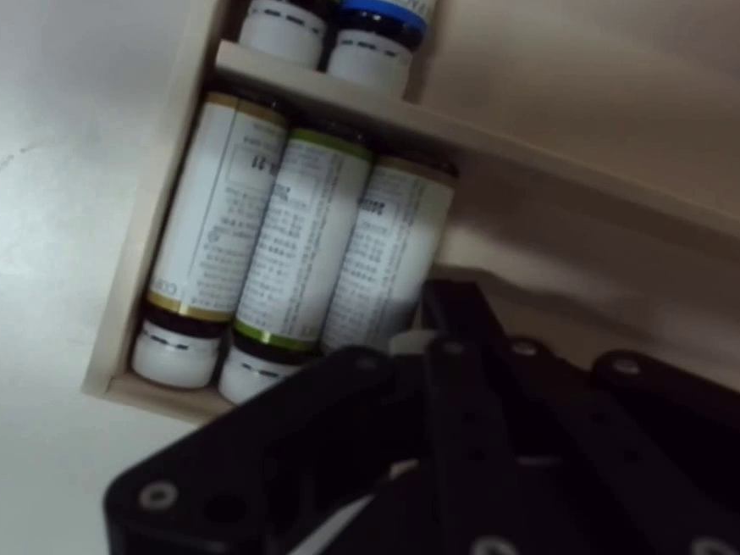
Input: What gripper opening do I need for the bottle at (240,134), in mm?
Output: Around 22 millimeters, I'd say.
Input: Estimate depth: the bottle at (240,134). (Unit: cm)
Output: It's about 14.9 centimeters away.
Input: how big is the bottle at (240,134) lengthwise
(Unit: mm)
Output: Around 75 millimeters, longest side.
